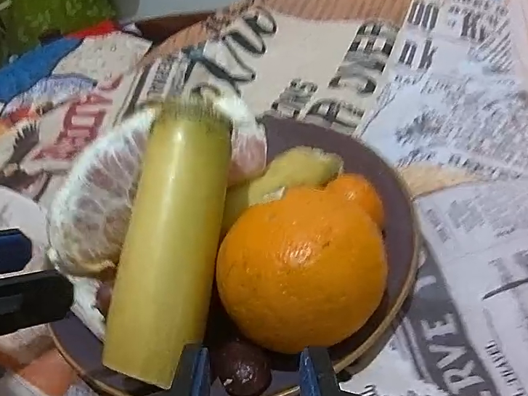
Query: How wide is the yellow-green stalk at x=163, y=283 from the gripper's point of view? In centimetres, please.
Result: 3.5 cm
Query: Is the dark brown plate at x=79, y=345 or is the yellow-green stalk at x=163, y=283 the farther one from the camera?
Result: The dark brown plate
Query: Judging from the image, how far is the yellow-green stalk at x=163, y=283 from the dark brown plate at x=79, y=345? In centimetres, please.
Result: 6.6 cm
